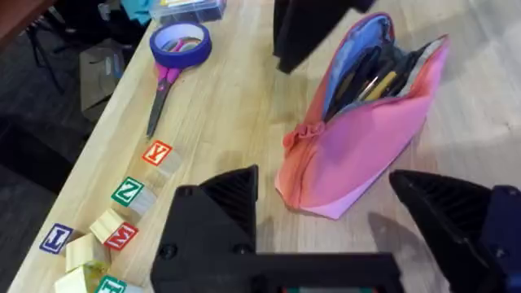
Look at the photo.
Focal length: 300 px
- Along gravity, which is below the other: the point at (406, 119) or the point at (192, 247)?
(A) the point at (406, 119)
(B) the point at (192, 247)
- (A)
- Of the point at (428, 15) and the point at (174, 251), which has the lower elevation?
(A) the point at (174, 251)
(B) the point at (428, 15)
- (B)
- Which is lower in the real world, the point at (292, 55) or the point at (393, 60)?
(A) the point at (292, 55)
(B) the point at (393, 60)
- (B)
